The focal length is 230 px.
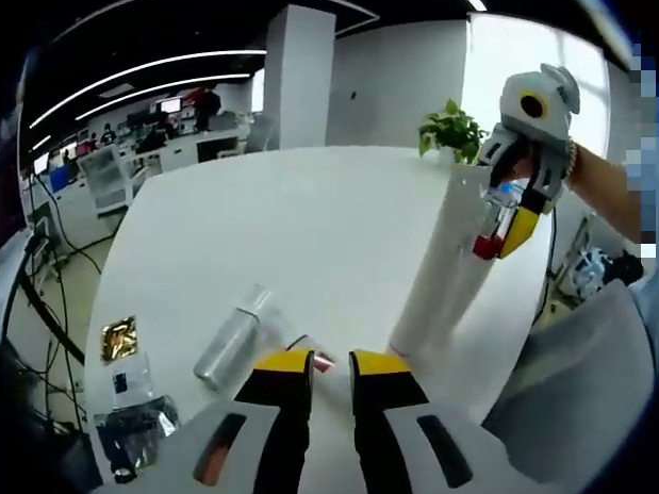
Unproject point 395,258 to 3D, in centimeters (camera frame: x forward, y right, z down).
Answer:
(34.3, 10.3, 1.7)

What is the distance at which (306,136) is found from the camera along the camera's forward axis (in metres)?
2.854

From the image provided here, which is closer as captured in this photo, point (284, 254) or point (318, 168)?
point (284, 254)

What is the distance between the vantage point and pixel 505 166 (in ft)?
0.503

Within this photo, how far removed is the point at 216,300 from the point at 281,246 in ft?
0.454

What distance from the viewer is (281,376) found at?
83 mm

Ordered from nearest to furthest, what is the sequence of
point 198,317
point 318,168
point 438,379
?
point 438,379
point 198,317
point 318,168

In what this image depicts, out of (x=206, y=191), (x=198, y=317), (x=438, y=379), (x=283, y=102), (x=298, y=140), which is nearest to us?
(x=438, y=379)

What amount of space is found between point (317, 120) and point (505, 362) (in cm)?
328.2

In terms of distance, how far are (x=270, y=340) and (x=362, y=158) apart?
0.954m

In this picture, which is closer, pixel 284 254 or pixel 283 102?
pixel 284 254

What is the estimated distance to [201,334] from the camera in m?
0.204

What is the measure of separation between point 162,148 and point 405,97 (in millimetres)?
2997

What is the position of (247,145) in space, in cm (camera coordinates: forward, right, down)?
(197.5, -81.6, -100.7)

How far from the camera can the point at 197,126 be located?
2803mm

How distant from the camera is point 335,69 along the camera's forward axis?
314.4 centimetres

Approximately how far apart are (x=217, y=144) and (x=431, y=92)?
2661 mm

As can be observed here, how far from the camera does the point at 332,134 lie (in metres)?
3.730

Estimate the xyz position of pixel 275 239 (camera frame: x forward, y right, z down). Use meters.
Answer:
(0.368, -0.090, -0.013)

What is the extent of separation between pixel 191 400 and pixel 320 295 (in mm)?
192

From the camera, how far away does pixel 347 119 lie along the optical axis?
132.35 inches

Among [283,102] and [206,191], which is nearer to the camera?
[206,191]

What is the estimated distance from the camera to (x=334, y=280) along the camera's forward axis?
29.4 cm
